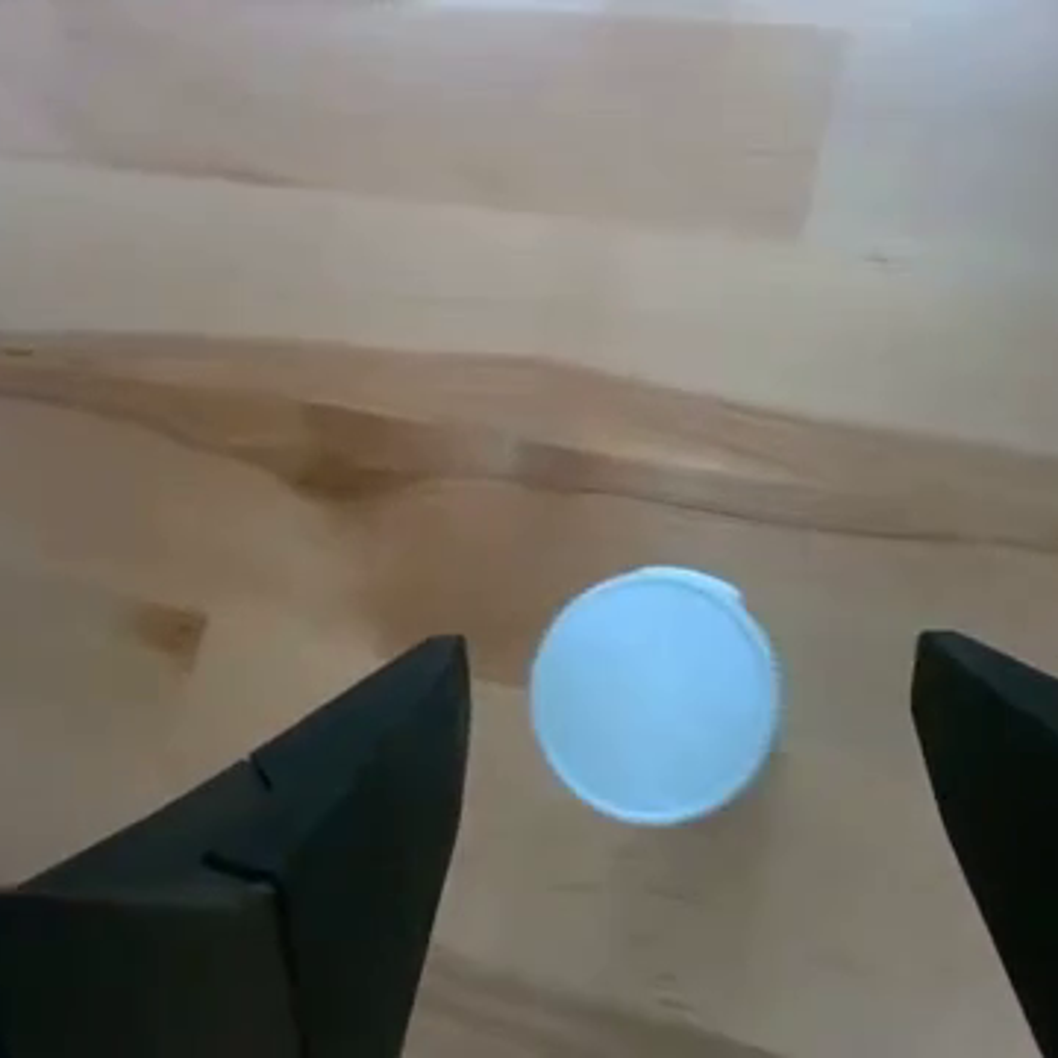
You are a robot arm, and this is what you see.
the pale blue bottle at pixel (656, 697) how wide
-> 0.027 m
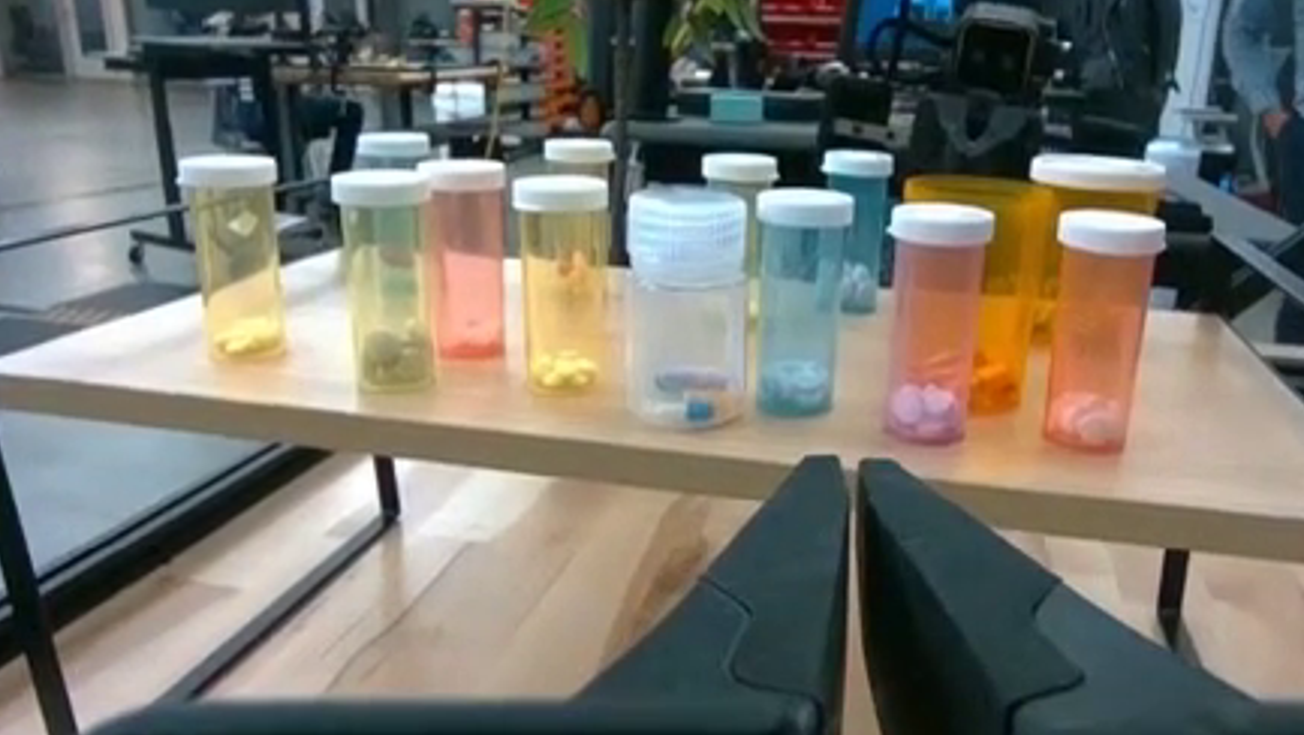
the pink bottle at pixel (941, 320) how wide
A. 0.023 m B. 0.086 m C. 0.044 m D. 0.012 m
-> A
